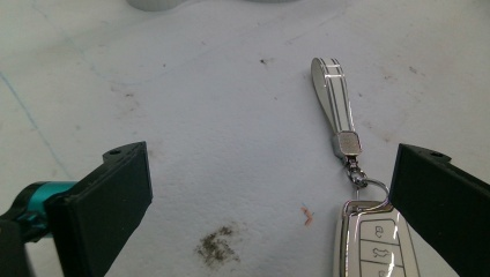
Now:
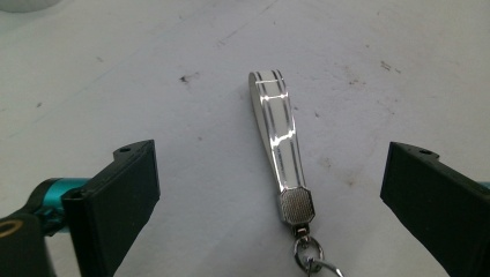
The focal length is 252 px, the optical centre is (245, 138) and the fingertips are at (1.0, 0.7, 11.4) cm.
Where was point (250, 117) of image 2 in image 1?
[311, 90]
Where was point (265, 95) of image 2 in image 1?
[328, 73]
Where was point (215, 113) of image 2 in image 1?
[285, 84]
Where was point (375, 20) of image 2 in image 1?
[404, 40]
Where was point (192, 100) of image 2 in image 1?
[269, 75]
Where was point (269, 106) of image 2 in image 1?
[331, 81]
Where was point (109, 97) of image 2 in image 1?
[210, 66]
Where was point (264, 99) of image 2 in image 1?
[327, 76]
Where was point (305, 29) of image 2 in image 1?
[351, 40]
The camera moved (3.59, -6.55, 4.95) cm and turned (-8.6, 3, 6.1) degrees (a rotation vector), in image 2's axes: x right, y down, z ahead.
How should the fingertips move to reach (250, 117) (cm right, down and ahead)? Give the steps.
In image 1: (311, 90)
Lens distortion: small
Without the rotation = (311, 90) rotated by (8.6, -3, -6.1) degrees = (292, 44)
Parallax in y = 44 - 117 = -73 px
Pixels from centre = 44 - 138 = -94 px
Depth = (focal length × move down - pixels from centre × move ahead) / parallax = (252 × (-6.55) - (-94) × 4.95) / (-73) = (-1650.6 - (-465.3)) / (-73) = -1185.3 / (-73) = 16.2 cm
Right of the camera = (x - centre x) × depth / focal length = (250 - 245) × 16.2 / 252 = 0.3 cm
Down from the camera = (y - centre y) × depth / focal length = (117 - 138) × 16.2 / 252 = -1.3 cm
From the fingertips = (right, down, depth) - fingertips = (0.3, -1.3, 16.2) - (1.0, 0.7, 11.4) = (-0.7, -2.0, 4.8) cm
Between the fingers? no
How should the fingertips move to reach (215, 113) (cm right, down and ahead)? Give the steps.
In image 1: (285, 84)
Lens distortion: small
Without the rotation = (285, 84) rotated by (8.6, -3, -6.1) degrees = (265, 40)
Parallax in y = 40 - 113 = -73 px
Pixels from centre = 40 - 138 = -98 px
Depth = (focal length × move down - pixels from centre × move ahead) / parallax = (252 × (-6.55) - (-98) × 4.95) / (-73) = (-1650.6 - (-485.1)) / (-73) = -1165.5 / (-73) = 16.0 cm
Right of the camera = (x - centre x) × depth / focal length = (215 - 245) × 16.0 / 252 = -1.9 cm
Down from the camera = (y - centre y) × depth / focal length = (113 - 138) × 16.0 / 252 = -1.6 cm
From the fingertips = (right, down, depth) - fingertips = (-1.9, -1.6, 16.0) - (1.0, 0.7, 11.4) = (-2.9, -2.3, 4.6) cm
Between the fingers? no
